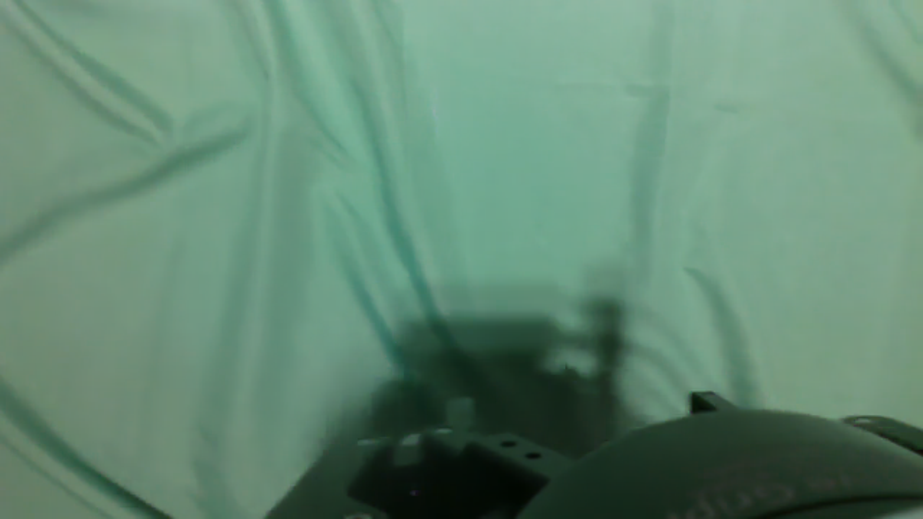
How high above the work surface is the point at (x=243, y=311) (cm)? 0.0 centimeters
